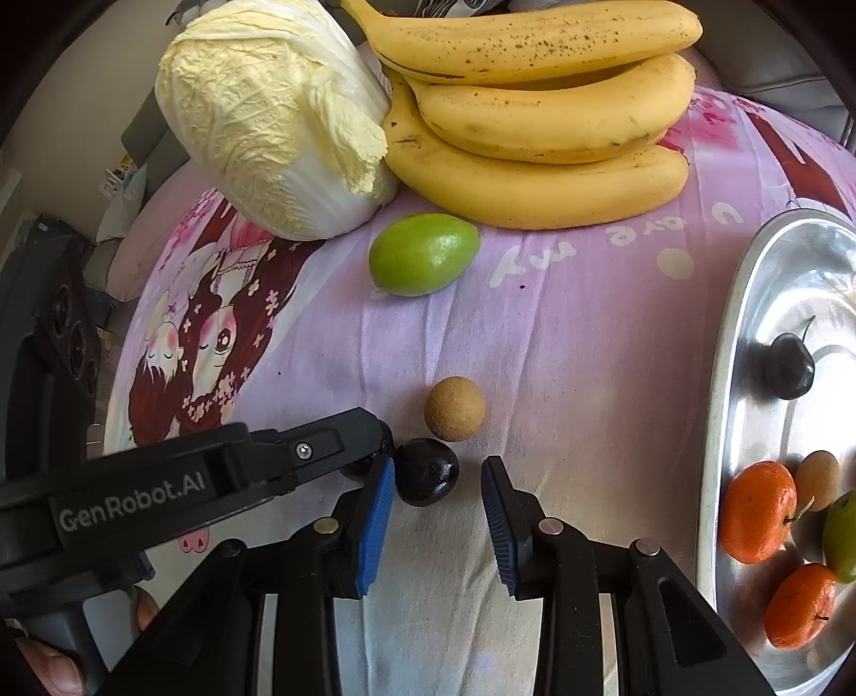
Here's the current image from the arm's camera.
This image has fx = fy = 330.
the small brown round longan seen at (456, 407) breadth = 2.4 centimeters
depth to the green fruit seen at (426, 250) = 13.7 centimeters
